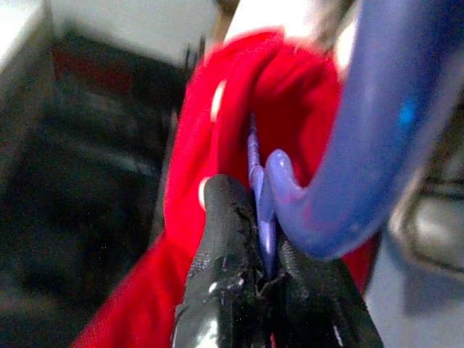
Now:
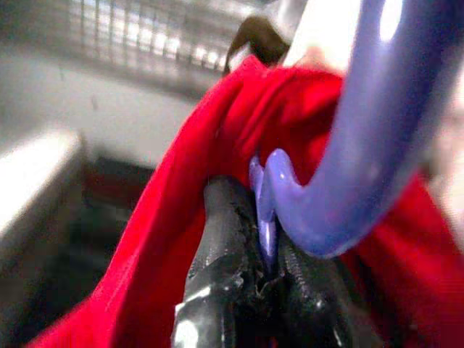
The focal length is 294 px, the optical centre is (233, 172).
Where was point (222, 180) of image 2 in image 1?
on the gripper
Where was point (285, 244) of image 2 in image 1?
on the gripper
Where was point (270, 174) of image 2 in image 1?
moved
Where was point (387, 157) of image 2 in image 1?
moved
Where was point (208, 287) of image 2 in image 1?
moved
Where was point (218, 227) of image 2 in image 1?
on the gripper
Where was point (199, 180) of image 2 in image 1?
moved
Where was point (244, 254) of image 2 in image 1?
on the gripper
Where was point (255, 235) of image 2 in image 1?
on the gripper
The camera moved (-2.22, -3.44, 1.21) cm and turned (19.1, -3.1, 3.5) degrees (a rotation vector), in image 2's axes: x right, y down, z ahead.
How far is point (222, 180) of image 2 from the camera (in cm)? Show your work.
In image 1: it moves with the camera, so can't triangulate
Estimated depth ≈ 8.4 cm
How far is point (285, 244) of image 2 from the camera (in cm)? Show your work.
In image 1: it moves with the camera, so can't triangulate
Estimated depth ≈ 6.4 cm
